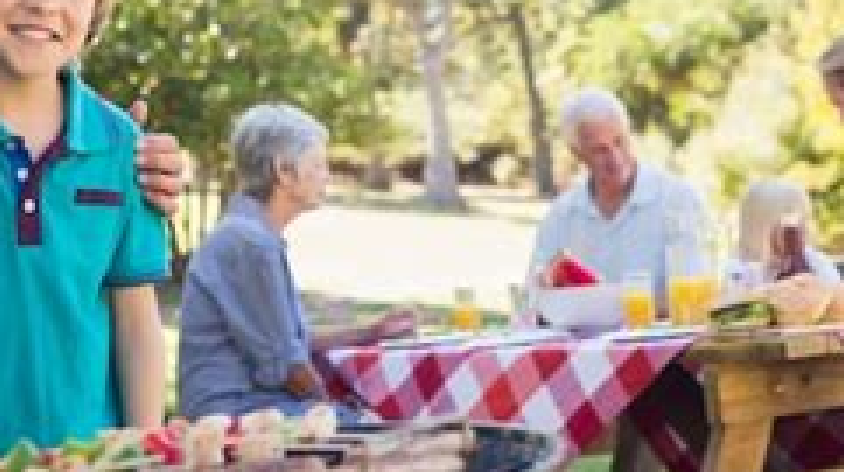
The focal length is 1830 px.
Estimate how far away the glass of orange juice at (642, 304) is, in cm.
501.6
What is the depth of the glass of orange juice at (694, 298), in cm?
495.7
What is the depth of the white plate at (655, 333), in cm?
456.2
